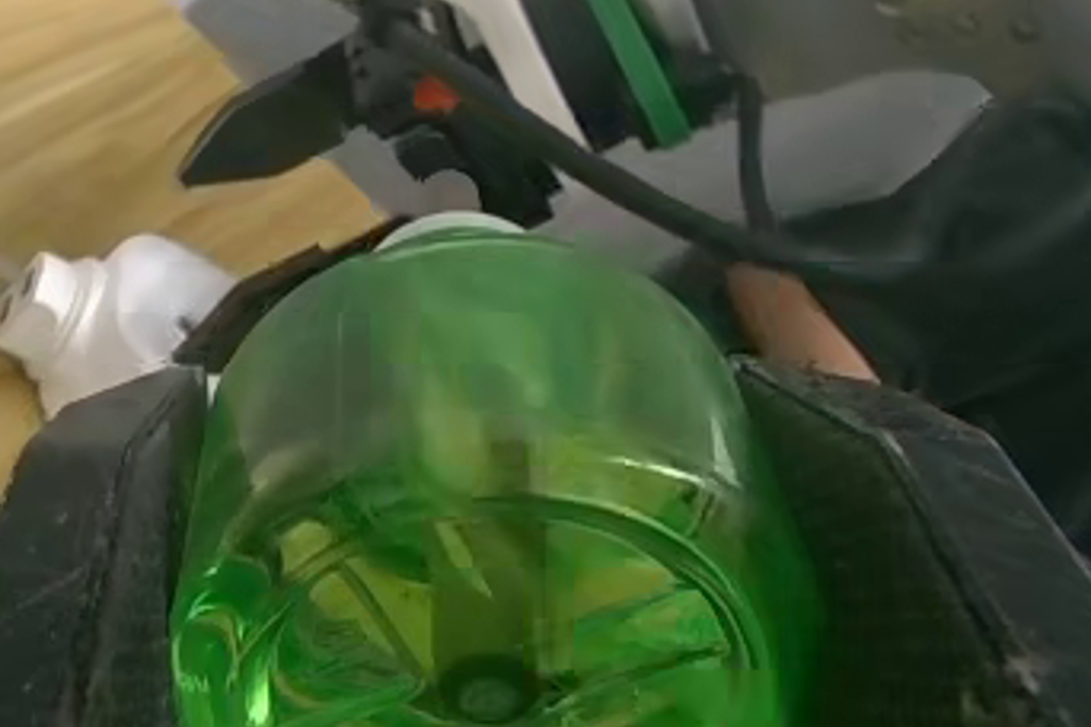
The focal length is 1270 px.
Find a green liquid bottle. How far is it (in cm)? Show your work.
Position in the image: (470, 505)
Edge pixels: (188, 535), (802, 575)
Span in the image = √((802 - 188)² + (575 - 535)²) = 615 px
Physical span ≈ 4.1 cm
Depth = focal length · physical span / span in the image = 1270 · 4.1 / 615 = 8.5 cm
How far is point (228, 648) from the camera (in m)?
0.086
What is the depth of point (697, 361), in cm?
9.4
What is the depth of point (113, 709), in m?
0.066
